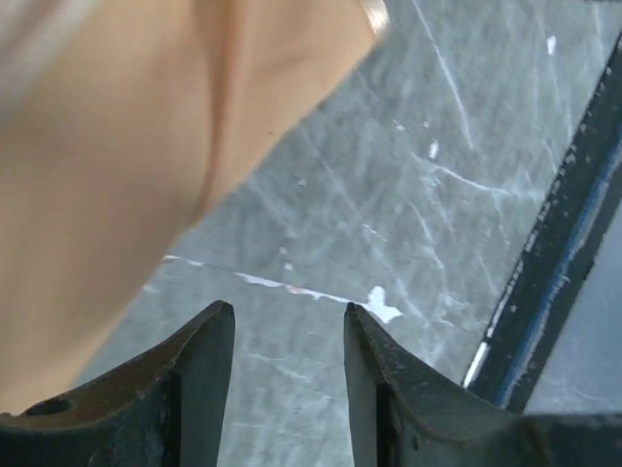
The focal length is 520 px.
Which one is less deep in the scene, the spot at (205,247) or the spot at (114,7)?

Of the spot at (205,247) and the spot at (114,7), the shallower in depth is the spot at (114,7).

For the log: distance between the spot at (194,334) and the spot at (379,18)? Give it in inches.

Measured in 3D, the distance from the spot at (194,334) to the spot at (379,18) is 5.2 in.

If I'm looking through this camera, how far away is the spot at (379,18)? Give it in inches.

The z-distance from the camera to the spot at (379,18) is 7.3 in.

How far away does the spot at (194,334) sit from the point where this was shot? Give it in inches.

The camera is separated from the spot at (194,334) by 4.4 in.

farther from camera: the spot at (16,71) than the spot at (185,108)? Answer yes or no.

No

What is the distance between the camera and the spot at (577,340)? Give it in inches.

Relative to the camera, the spot at (577,340) sits at a depth of 18.5 in.

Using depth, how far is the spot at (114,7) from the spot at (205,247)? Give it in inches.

distance from the spot at (114,7) to the spot at (205,247) is roughly 3.3 in

